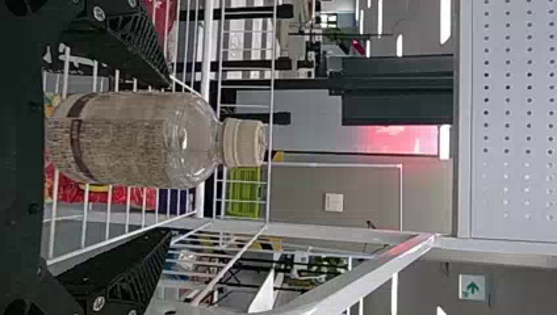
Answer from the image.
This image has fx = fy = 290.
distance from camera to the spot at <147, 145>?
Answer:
It's roughly 16cm from the lens.
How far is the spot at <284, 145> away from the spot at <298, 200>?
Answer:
Looks like 42cm.
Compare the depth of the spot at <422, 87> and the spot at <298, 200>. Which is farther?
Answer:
Farther: the spot at <298, 200>
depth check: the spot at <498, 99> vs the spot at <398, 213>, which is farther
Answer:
The spot at <398, 213> is the more distant one.
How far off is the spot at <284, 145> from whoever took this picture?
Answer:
Roughly 212cm.
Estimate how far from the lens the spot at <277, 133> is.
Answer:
213cm, roughly.
